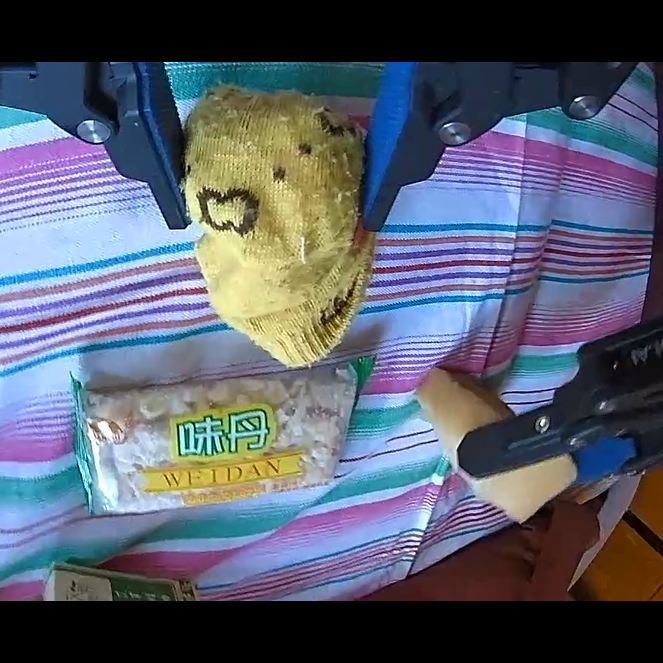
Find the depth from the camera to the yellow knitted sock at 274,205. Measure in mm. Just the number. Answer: 92
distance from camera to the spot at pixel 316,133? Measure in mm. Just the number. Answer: 93
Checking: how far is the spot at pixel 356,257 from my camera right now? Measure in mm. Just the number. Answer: 121
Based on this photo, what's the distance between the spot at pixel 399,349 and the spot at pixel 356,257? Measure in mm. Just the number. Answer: 74
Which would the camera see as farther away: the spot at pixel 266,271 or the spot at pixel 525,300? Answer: spot at pixel 525,300
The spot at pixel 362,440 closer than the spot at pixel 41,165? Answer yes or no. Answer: No.
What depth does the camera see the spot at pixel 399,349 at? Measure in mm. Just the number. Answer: 186
